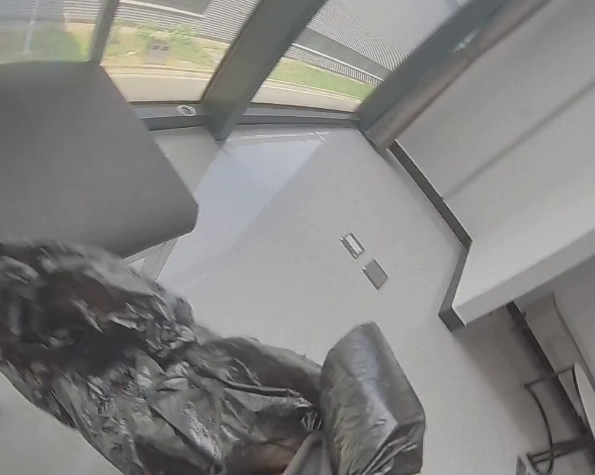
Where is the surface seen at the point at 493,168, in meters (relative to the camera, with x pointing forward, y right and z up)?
(2.236, 1.540, 0.579)

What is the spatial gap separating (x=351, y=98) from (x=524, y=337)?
237.6 cm

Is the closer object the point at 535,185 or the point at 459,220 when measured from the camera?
the point at 535,185

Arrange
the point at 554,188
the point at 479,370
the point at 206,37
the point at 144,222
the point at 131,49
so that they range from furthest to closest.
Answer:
the point at 554,188 → the point at 479,370 → the point at 206,37 → the point at 131,49 → the point at 144,222

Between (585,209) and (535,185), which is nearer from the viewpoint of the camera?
(585,209)

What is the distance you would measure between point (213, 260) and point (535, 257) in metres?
1.429

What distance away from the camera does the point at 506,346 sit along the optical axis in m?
1.971

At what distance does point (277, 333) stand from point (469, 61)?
219.5cm

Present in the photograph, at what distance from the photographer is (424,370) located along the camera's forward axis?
1234 millimetres

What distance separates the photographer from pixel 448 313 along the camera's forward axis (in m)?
1.546

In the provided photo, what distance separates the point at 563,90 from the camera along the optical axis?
5.755ft

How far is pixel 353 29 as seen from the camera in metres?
1.428

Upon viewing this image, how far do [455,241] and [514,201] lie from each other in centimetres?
59.5

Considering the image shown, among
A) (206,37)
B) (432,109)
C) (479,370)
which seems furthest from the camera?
(432,109)

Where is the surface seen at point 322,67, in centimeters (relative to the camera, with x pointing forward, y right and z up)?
(159.6, 11.5, 90.9)

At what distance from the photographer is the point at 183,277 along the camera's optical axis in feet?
2.796

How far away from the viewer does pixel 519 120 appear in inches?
79.39

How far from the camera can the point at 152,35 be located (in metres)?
0.853

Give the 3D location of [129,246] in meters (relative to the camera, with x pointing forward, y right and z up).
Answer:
(0.344, -0.191, -0.008)

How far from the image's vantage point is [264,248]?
3.609 ft

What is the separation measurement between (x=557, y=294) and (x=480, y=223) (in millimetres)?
873

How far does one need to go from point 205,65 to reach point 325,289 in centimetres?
95.2

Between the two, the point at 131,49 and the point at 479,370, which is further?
the point at 479,370
